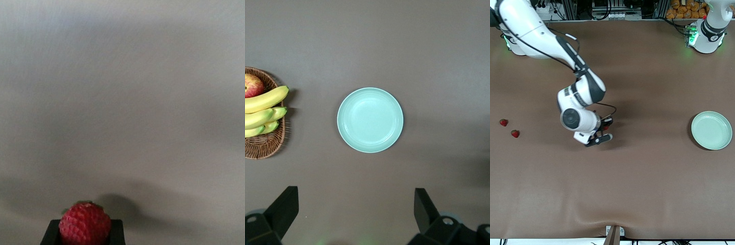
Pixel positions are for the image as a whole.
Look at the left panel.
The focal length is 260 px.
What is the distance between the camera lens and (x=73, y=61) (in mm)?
145

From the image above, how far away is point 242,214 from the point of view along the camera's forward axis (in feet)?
0.475

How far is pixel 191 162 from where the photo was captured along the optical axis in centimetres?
14.5

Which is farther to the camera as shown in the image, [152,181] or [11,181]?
[11,181]

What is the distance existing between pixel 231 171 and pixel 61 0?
0.415ft

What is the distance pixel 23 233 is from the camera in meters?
0.189

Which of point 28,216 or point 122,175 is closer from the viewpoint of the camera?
point 122,175

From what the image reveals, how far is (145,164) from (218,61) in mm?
66

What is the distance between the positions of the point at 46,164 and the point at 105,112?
0.055 metres

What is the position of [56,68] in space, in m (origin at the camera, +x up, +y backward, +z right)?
(0.030, -0.149, -0.038)

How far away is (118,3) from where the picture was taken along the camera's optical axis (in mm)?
133

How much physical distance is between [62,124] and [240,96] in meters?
0.098

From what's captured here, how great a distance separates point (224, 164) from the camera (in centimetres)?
14.1

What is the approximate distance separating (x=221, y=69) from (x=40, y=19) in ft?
0.318

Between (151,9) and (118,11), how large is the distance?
1.6 cm

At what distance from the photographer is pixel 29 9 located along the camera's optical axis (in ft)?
0.468

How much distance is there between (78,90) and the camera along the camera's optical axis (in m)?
0.149

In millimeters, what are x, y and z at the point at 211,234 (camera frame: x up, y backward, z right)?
(-65, -152, 52)

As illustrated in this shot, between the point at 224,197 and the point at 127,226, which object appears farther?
the point at 127,226

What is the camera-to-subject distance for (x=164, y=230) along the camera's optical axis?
160mm

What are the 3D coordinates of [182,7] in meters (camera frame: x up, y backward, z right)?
(0.053, -0.127, 0.027)
